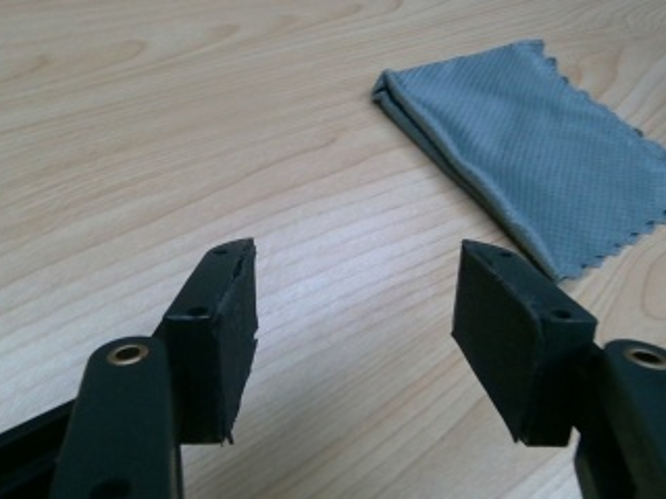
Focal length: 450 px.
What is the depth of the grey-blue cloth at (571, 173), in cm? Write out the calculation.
True size ≈ 12.3 cm
Endpoints: (454, 59), (635, 236)
Apparent size = √((635 - 454)² + (236 - 59)²) = 253 px
Distance from the camera = focal length × true size / apparent size = 450 × 12.3 / 253 = 21.9 cm
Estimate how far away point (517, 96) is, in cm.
23.7
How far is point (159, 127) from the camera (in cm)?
18.4
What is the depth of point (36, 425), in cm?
6.3
